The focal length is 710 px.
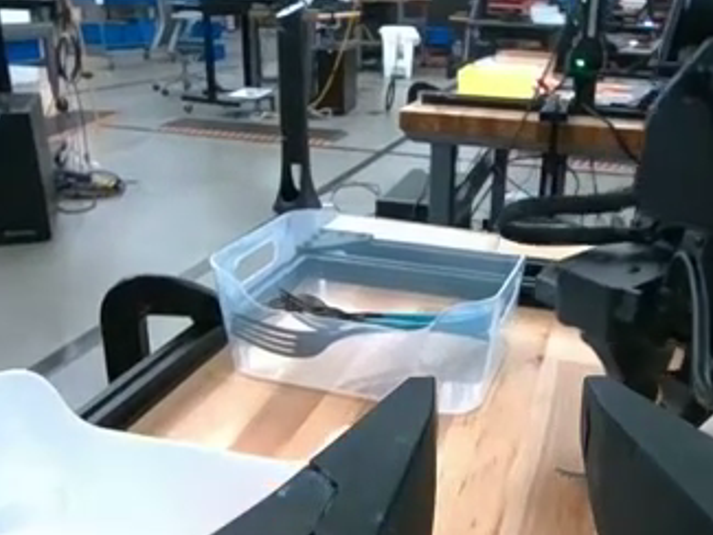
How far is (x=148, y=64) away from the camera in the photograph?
6.27m

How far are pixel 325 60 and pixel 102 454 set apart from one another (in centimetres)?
565.7

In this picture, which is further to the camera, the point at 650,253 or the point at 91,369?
the point at 91,369

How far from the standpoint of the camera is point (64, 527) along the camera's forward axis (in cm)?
35.8

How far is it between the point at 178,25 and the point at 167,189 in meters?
2.61

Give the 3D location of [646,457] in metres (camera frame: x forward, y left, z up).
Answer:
(0.075, -0.032, -0.021)

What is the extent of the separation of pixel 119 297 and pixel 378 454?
1.677 ft

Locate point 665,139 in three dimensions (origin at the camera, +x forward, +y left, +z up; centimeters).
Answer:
(28.4, -12.9, 5.4)

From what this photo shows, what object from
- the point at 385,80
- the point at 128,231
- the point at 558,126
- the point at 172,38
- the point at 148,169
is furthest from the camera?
the point at 172,38

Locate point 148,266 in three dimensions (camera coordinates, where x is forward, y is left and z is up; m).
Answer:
(3.117, 0.857, 0.002)

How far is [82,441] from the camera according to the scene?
1.157 ft

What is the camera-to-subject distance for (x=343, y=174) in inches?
166.73

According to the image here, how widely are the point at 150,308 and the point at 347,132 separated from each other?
478.2cm

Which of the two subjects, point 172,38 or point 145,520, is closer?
point 145,520

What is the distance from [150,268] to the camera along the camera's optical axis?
309.1 cm

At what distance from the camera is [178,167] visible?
14.907 feet

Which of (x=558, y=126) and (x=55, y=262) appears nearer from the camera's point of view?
(x=558, y=126)

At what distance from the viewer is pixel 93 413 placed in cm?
43.7

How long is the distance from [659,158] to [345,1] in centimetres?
553.6

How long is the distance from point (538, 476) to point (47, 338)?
2.40 meters

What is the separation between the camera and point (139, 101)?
5.99 m

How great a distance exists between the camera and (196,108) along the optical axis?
607.8 cm

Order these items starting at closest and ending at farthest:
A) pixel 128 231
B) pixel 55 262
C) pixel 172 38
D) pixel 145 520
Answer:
1. pixel 145 520
2. pixel 55 262
3. pixel 128 231
4. pixel 172 38
